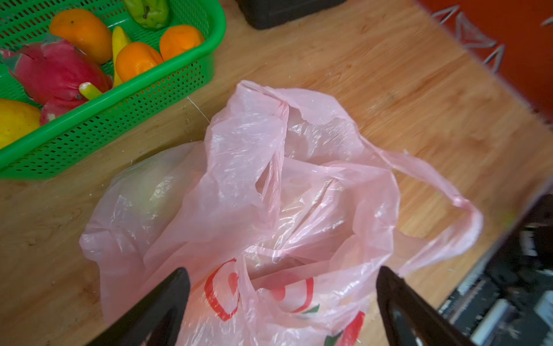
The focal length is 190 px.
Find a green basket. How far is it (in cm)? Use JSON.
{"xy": [54, 147], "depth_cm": 23.2}
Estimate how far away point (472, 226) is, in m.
0.186
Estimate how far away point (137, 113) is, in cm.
28.1
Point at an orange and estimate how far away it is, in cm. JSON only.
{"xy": [183, 37], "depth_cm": 28.3}
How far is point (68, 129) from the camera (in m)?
0.211
